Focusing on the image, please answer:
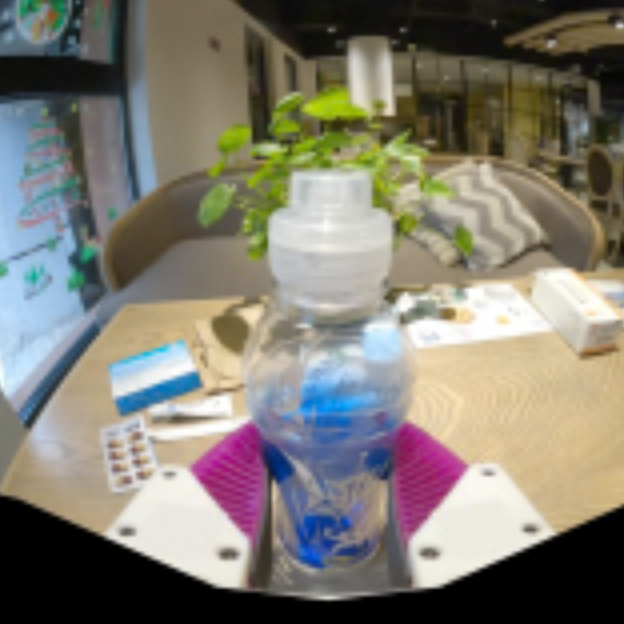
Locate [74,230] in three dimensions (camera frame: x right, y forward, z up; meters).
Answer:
(-0.969, 1.139, 0.304)

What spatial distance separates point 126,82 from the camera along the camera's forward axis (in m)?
1.27

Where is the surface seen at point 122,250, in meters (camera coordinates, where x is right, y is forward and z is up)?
(-0.690, 1.115, 0.209)

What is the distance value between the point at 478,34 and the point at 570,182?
3135 millimetres

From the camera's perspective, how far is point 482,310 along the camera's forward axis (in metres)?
0.47

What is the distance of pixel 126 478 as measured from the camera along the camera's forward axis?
0.878 feet

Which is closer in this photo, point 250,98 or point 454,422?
point 454,422

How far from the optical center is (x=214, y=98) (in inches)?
87.56

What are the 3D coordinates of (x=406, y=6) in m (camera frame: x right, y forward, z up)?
(1.268, 3.314, 4.257)

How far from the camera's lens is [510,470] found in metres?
0.24

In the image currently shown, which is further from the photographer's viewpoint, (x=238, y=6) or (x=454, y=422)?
(x=238, y=6)

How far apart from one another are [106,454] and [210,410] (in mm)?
128

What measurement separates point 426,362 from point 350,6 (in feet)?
17.33

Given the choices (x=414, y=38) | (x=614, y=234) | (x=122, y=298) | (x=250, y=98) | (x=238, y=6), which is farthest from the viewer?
(x=414, y=38)

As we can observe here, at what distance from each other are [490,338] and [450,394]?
0.13 meters

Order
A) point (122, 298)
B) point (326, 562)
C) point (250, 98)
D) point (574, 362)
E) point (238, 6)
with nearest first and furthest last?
point (326, 562) < point (574, 362) < point (122, 298) < point (238, 6) < point (250, 98)

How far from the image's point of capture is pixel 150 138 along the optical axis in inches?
58.10

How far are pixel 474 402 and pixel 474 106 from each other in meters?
6.63

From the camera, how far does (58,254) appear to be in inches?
41.32

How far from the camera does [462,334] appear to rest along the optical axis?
43.2cm

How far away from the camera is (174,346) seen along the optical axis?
16.14 inches

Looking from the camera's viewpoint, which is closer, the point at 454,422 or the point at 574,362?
the point at 454,422

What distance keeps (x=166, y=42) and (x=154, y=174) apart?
829 millimetres
